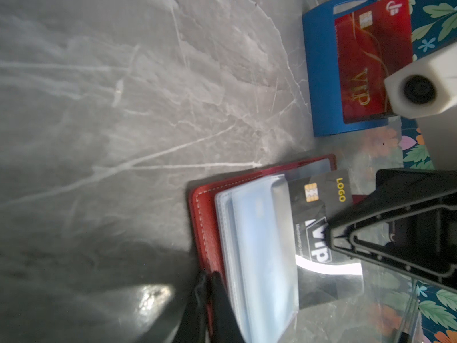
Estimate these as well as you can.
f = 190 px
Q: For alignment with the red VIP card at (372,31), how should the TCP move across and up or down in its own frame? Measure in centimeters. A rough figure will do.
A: Right by 13cm / up by 11cm.
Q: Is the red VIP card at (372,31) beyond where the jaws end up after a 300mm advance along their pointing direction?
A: No.
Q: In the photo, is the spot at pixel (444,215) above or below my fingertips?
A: Above.
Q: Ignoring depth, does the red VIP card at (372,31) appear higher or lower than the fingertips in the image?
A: Higher.
